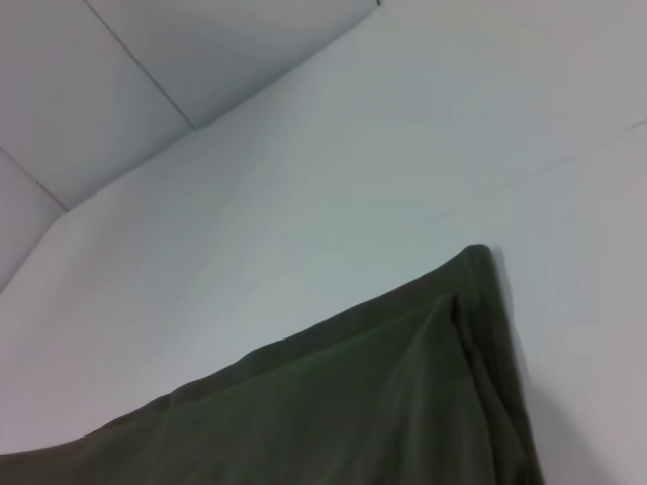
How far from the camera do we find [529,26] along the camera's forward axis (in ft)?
1.909

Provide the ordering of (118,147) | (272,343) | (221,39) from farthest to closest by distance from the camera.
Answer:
1. (118,147)
2. (221,39)
3. (272,343)

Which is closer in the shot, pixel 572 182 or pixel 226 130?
pixel 572 182

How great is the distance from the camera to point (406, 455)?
0.299 meters

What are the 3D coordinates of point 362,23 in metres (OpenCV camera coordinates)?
(0.051, -0.335, 0.931)

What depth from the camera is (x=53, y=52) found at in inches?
40.98

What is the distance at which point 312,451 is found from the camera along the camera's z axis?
13.36 inches

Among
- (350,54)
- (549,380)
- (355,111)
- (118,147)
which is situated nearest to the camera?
(549,380)

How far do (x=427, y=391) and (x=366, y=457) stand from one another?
4.6cm

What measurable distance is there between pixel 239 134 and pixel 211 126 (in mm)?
161

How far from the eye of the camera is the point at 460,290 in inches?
14.33

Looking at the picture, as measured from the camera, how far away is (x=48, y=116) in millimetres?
1132

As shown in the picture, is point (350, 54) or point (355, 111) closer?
point (355, 111)

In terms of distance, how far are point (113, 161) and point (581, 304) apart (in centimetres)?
104.0

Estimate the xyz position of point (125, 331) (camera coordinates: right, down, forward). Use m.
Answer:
(-0.210, 0.090, 0.638)

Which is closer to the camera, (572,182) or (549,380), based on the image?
(549,380)

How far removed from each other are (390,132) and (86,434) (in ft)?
1.269

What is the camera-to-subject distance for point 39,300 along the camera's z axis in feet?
3.035

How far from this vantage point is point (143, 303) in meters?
0.668

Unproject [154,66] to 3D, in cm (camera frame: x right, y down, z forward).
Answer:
(-29.1, -29.9, 103.0)

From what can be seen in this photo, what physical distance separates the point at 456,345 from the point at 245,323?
21.8cm

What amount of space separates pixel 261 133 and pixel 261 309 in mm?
412

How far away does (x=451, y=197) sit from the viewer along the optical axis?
452mm
